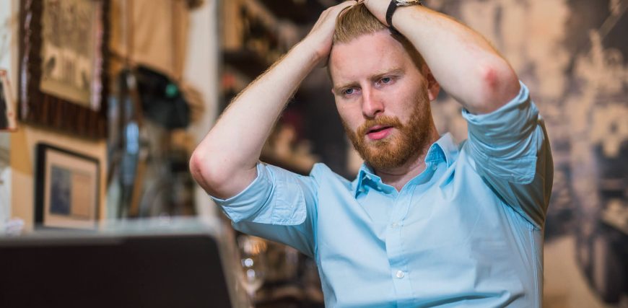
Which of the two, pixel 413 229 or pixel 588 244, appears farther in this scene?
pixel 588 244

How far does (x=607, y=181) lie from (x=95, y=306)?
12.3ft

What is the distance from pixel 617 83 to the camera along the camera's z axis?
398 cm

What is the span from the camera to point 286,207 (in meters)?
1.54

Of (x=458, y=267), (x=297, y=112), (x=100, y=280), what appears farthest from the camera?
(x=297, y=112)

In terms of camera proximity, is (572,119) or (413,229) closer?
(413,229)

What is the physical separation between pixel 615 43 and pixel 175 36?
8.28 feet

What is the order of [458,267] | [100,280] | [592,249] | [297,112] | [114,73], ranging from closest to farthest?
1. [100,280]
2. [458,267]
3. [114,73]
4. [592,249]
5. [297,112]

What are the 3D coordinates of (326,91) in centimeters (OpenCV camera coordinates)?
(9, -43, 477)

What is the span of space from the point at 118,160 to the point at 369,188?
4.90 ft

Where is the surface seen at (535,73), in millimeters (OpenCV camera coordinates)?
(1340, -490, 4199)

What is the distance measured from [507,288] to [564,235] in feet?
9.61

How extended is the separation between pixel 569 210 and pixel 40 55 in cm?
311

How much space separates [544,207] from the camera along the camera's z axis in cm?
143

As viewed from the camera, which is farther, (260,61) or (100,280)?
(260,61)

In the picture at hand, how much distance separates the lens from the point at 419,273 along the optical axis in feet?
4.54

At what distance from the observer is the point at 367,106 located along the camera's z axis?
1503 millimetres

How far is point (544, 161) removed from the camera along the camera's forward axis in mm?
1334

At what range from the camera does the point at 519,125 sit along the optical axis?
1.23 meters

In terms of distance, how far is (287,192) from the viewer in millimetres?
1553

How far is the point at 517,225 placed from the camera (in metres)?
1.45

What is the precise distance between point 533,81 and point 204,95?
1.97 meters

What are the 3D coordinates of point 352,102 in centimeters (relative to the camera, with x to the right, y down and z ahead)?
(9, -12, 156)
